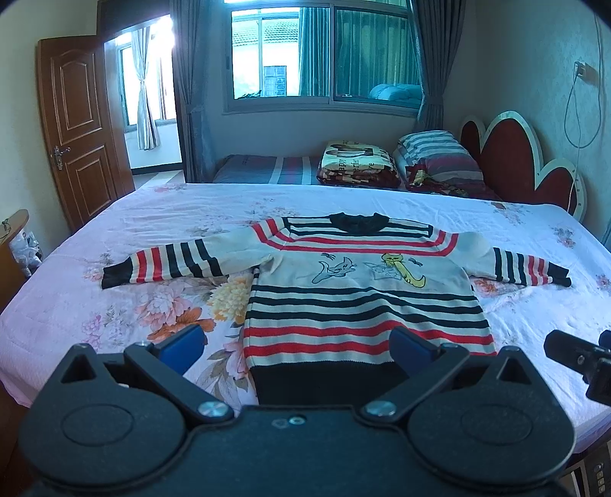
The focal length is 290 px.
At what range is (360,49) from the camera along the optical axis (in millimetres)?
2252

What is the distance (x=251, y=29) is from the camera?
212.0 cm

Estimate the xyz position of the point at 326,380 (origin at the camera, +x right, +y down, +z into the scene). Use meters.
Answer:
(0.041, 0.166, 0.365)

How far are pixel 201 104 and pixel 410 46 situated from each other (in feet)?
7.053

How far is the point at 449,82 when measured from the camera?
1755 mm

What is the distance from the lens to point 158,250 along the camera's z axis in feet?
1.951

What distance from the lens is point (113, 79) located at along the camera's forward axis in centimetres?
189.4

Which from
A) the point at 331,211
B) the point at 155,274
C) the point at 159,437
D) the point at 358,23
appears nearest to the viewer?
the point at 159,437

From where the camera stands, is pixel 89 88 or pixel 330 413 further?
pixel 89 88

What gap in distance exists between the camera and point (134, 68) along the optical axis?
2953mm

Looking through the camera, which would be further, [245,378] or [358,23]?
[358,23]

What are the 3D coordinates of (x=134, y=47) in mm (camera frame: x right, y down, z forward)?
(-2344, -3050, 2700)

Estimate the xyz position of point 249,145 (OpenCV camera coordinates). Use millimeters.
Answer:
(-390, -947, 2200)

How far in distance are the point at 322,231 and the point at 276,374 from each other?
1.331 ft

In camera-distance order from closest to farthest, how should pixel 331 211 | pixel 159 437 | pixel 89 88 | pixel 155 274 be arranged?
pixel 159 437, pixel 155 274, pixel 331 211, pixel 89 88

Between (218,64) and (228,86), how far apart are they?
220mm

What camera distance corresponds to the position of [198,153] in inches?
82.54

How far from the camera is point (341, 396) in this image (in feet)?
1.140

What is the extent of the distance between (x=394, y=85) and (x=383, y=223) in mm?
2394

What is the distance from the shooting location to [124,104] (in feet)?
10.746

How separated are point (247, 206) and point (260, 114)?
1.599 m

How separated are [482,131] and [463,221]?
1535 mm

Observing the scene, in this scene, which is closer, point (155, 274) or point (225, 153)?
point (155, 274)
